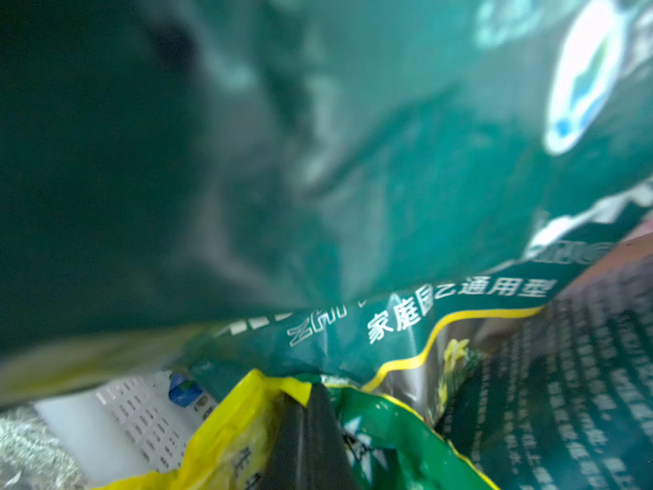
- Depth difference? the surface at [21, 414] vs. the surface at [279, 417]. I need it in mm. Digits only.
= 72
- Tell me if the surface at [345, 407] is nearer to the camera than 50 mm.
= no
- Work out how far the surface at [40, 455] is from the camera's viewpoint. I need it in mm. Digits only.
= 153
- In this image, is the surface at [338, 433] over 30 mm away from the camera?
= yes
- Along the viewing direction, how far away is the surface at [279, 455], in mm? Digits only.
= 64
- how far away is the surface at [328, 417] from the camera in this shot
I need it in mm. Digits only.
= 77
